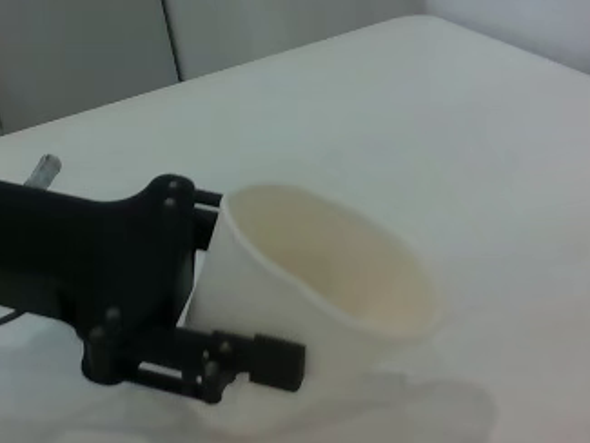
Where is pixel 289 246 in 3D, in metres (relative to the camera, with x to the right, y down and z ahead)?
(-0.002, 0.010, 0.428)

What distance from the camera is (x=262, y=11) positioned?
127.8cm

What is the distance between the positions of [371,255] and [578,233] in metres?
0.162

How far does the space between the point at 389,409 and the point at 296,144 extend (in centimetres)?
27.6

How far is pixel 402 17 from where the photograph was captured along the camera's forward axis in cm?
96.7

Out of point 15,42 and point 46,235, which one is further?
point 15,42

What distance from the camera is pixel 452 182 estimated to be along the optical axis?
61.6 cm

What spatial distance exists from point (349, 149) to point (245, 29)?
70.5 centimetres

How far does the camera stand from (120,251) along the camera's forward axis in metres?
0.385

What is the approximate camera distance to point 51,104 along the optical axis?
1.653 meters

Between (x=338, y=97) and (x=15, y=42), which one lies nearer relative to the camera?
(x=338, y=97)

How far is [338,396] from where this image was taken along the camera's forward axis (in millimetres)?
457

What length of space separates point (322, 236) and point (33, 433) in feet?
0.489

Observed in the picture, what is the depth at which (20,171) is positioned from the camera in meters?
0.710

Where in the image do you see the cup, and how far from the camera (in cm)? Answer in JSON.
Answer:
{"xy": [327, 280], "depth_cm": 43.1}

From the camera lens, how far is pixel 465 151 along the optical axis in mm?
650

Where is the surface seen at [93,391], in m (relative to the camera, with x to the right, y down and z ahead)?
(-0.089, 0.075, 0.479)

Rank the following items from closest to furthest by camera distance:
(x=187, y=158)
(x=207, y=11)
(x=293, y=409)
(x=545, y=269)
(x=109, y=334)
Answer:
(x=109, y=334) → (x=293, y=409) → (x=545, y=269) → (x=187, y=158) → (x=207, y=11)
